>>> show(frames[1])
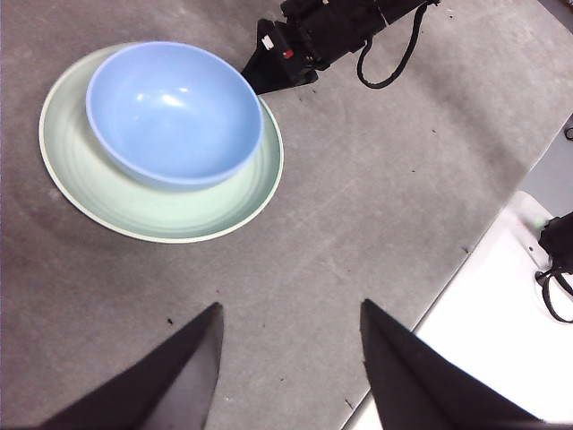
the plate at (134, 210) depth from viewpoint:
33.1 cm
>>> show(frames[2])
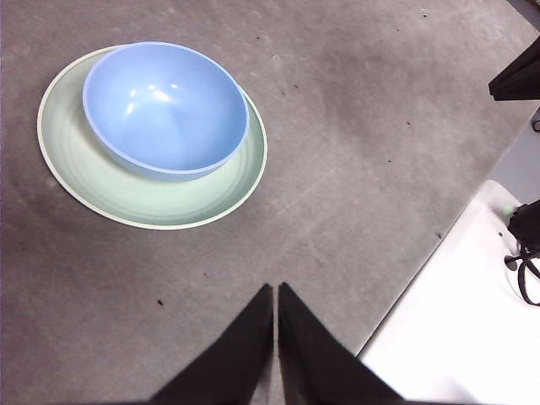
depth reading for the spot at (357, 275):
39.0 cm
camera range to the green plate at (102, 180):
32.8 cm
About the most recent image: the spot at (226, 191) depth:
36.8 cm
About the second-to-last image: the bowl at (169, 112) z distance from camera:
38.3 cm
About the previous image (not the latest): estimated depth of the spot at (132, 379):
8.0 cm
